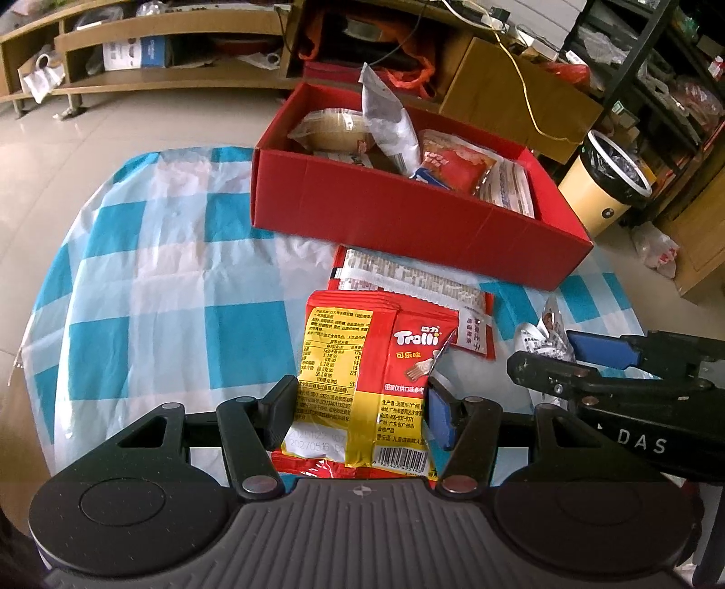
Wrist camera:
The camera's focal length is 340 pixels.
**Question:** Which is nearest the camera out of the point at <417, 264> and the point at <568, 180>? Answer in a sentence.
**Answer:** The point at <417, 264> is the nearer one.

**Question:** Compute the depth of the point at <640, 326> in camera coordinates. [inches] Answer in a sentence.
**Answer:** It's roughly 13.2 in from the lens.

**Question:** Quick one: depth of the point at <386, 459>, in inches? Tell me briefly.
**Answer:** Maybe 5.2 in.

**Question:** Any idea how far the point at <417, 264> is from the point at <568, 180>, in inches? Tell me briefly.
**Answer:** Best guess: 34.2 in.

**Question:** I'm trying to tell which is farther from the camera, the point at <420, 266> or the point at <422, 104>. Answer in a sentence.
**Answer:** It would be the point at <422, 104>.

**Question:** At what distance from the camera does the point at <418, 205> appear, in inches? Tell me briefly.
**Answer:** Somewhere near 8.9 in.

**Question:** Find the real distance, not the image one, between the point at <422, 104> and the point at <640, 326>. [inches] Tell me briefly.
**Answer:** Straight line: 29.1 in.

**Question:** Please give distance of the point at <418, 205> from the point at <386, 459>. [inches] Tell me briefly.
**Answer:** Somewhere around 6.6 in.

